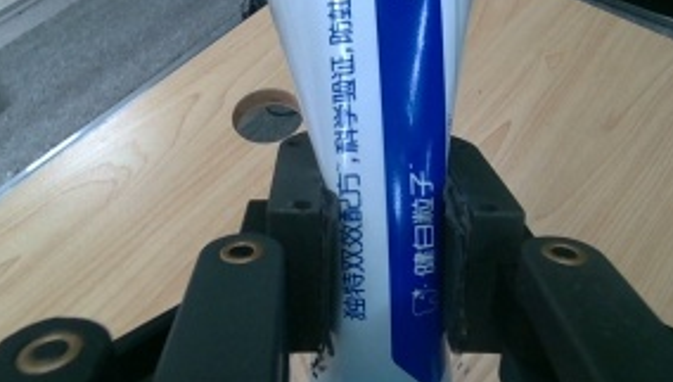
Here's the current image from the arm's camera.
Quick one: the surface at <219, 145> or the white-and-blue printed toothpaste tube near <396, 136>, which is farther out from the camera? The surface at <219, 145> sits farther back.
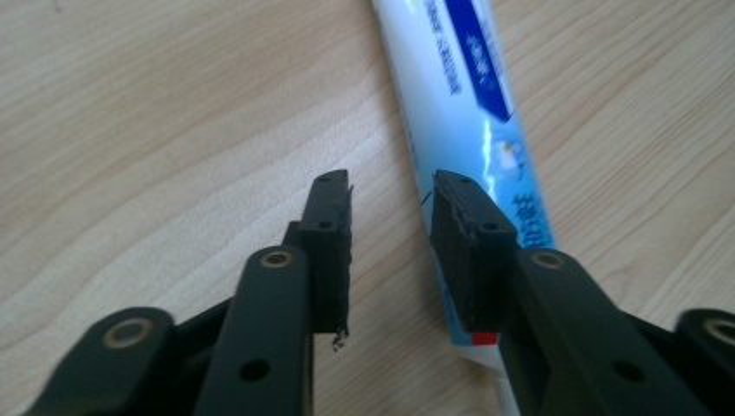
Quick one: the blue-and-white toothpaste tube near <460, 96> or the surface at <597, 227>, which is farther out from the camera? The surface at <597, 227> sits farther back.
